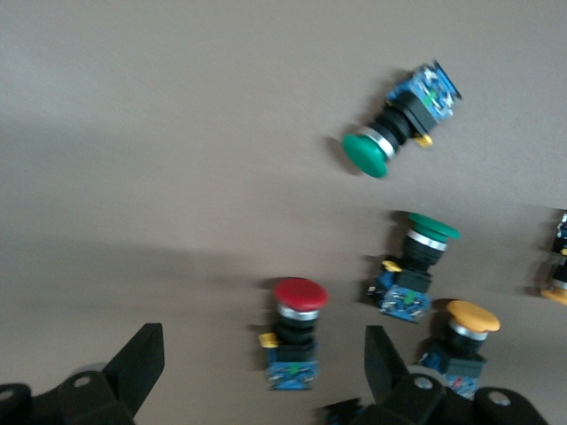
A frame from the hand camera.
Query: Which way is the red-capped button at column 299, row 294 from the fingertips, left or right, and how far, in centimetres? A rough figure will do. Digits only. Count left as positive.
Result: -2
Query: Which way is the yellow button at column 471, row 316 from the fingertips, left or right, and how far, in centimetres? A rough figure will do. Digits only. Use signs: + is left.
Result: -16
Query: How much approach distance remains between the fingertips and the red-capped button at column 299, row 294, in centimetres? A rough figure will do. Digits only.
Result: 8
Query: What distance along the pointing axis separates the jaws from the yellow button at column 471, row 316, in centimetres? A rough figure will do. Digits only.
Result: 10
